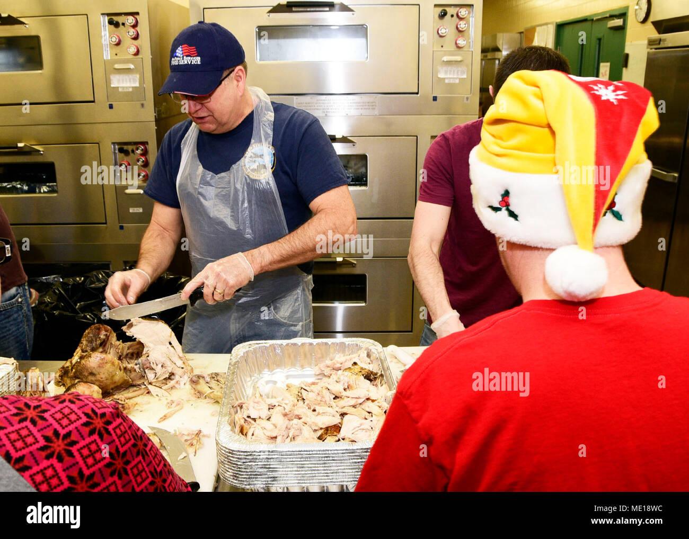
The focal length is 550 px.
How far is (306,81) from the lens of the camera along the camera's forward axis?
3.71 meters

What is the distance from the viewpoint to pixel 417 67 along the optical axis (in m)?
3.67

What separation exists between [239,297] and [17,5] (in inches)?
111

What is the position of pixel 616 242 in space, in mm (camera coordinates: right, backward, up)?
(437, -877, 43)

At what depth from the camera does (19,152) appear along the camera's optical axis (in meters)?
3.80

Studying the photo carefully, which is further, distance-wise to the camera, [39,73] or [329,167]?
[39,73]

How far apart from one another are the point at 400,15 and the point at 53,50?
2.33m

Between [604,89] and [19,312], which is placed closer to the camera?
[604,89]

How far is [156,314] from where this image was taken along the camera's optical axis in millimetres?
3105

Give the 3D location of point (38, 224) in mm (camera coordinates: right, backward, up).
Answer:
(-2195, -3908, 325)

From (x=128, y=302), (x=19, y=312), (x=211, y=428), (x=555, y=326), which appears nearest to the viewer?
(x=555, y=326)

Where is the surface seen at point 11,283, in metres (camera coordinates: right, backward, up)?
(-1.58, -2.59, -0.07)

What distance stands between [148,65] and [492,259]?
269cm

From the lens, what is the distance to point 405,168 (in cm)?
380

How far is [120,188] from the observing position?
12.5 feet

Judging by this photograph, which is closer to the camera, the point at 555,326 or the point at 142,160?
the point at 555,326

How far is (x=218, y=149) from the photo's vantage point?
236 centimetres

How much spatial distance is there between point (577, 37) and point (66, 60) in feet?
16.2

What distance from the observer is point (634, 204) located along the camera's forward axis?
0.89 metres

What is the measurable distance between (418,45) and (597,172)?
10.2 ft

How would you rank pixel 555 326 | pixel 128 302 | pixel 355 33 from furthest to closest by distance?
1. pixel 355 33
2. pixel 128 302
3. pixel 555 326

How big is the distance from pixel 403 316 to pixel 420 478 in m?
3.08
